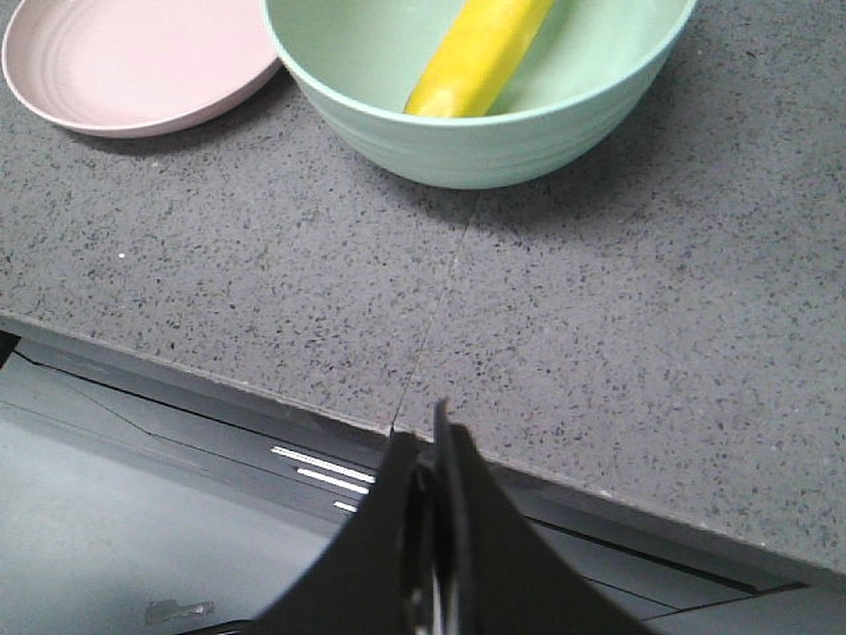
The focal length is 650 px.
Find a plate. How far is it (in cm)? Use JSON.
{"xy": [101, 66], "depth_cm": 42.6}
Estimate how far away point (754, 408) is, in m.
0.28
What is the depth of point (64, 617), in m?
1.09
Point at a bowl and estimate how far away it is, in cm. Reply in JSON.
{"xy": [357, 56], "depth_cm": 36.4}
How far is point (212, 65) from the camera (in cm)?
41.5
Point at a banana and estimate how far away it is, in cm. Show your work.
Position in the image: (489, 39)
Edges: (445, 35), (510, 75)
Span in pixels = sqrt((510 - 445)**2 + (75 - 35)**2) = 76 px
Actual span ~ 3.9 cm
Distance from the camera = focal length * actual span / span in pixels = 650 * 3.9 / 76 = 33.4 cm
